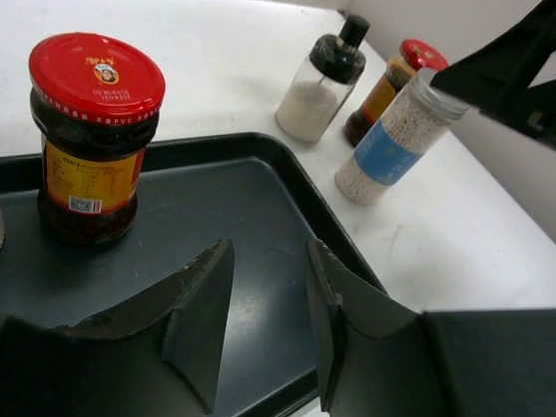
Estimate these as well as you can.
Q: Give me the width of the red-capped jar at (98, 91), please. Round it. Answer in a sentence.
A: The red-capped jar at (98, 91) is roughly 2 inches across.
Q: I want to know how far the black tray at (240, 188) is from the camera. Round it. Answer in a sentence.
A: The depth of the black tray at (240, 188) is 15 inches.
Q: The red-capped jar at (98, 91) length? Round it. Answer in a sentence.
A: The longest side of the red-capped jar at (98, 91) is approximately 6 inches.
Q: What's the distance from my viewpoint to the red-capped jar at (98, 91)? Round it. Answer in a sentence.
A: From the viewpoint of this photo, the red-capped jar at (98, 91) is 8 inches away.
